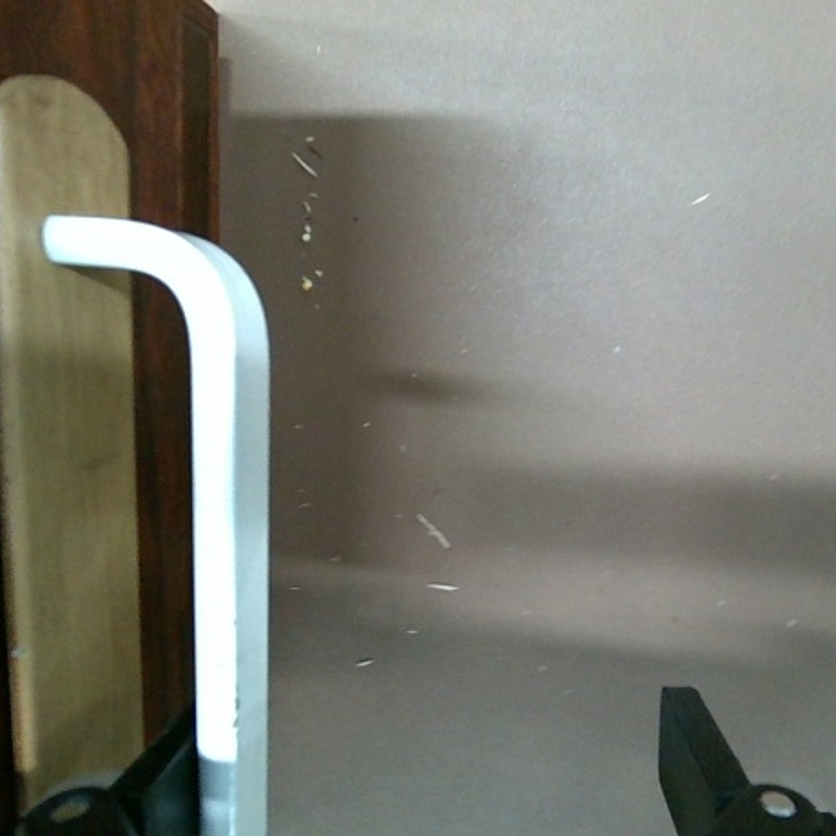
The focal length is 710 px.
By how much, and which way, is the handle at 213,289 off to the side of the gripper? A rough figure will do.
Left: 35 mm.

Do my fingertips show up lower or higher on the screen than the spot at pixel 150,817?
Higher.

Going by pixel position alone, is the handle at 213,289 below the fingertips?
No.

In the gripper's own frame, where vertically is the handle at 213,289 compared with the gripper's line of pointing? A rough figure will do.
Up: 91 mm.

